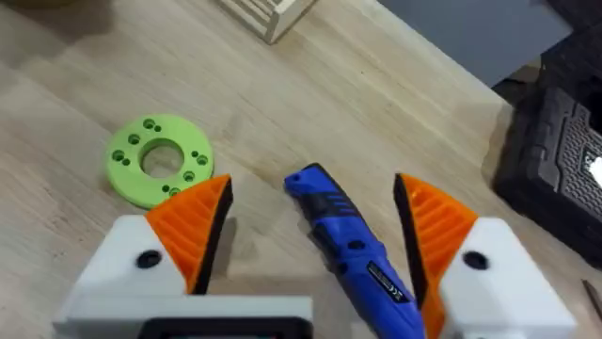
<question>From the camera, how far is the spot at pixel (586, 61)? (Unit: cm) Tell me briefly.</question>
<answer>The spot at pixel (586, 61) has a depth from the camera of 205.4cm.</answer>
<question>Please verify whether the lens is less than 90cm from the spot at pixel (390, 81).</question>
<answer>yes</answer>
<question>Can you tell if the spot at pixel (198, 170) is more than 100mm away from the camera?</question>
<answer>yes</answer>
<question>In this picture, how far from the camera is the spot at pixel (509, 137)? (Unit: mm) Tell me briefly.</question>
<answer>The distance between the lens and the spot at pixel (509, 137) is 470mm.</answer>
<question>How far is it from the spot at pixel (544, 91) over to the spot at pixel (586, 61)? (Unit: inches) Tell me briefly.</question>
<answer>As the crow flies, the spot at pixel (544, 91) to the spot at pixel (586, 61) is 85.2in.</answer>
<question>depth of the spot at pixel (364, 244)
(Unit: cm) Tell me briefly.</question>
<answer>In this image, the depth of the spot at pixel (364, 244) is roughly 31.9cm.</answer>
